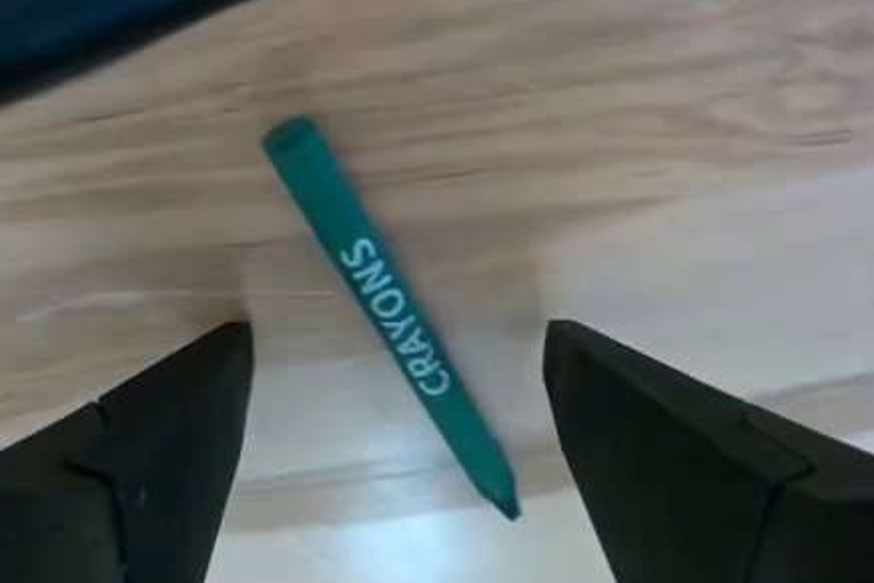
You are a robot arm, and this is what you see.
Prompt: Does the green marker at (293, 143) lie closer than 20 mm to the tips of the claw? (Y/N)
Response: N.

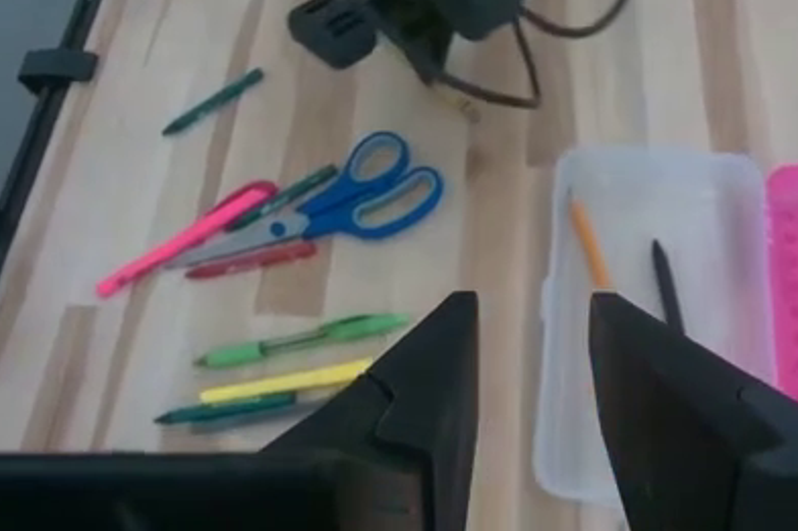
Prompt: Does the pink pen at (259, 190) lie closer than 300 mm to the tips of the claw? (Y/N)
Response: N.

